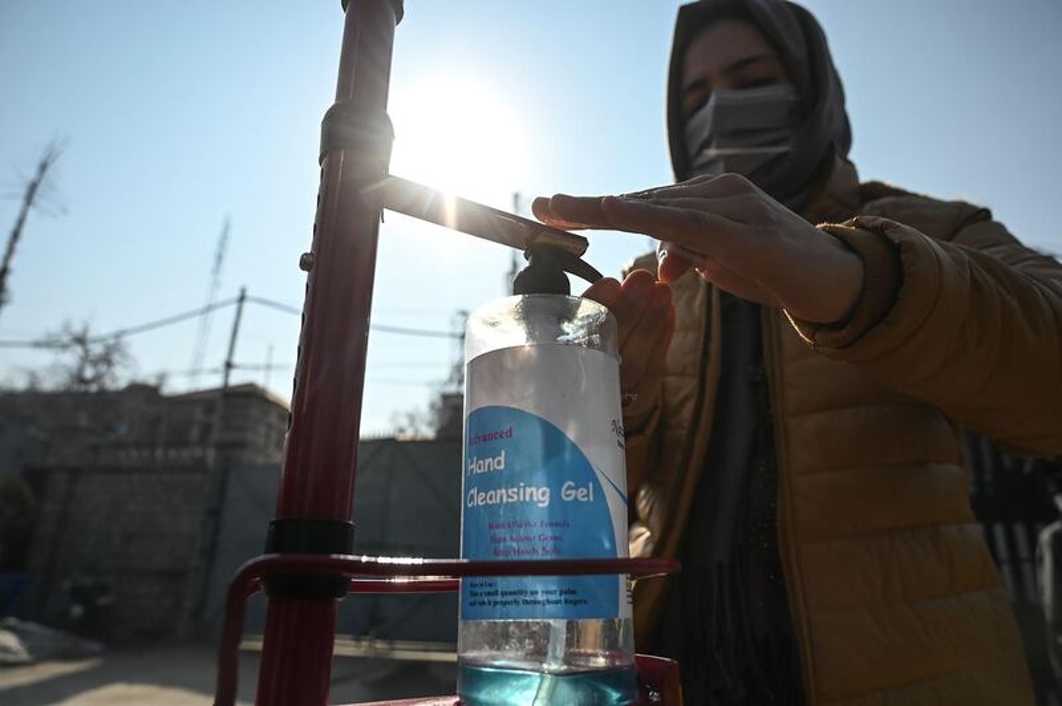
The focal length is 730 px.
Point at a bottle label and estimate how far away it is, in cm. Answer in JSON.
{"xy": [543, 481], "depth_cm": 34.1}
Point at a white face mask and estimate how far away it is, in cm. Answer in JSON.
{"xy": [742, 129], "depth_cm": 83.4}
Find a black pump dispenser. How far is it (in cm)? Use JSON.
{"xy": [551, 271], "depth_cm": 38.9}
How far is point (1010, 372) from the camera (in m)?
0.502
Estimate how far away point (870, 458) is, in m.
0.591
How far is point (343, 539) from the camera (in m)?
0.316
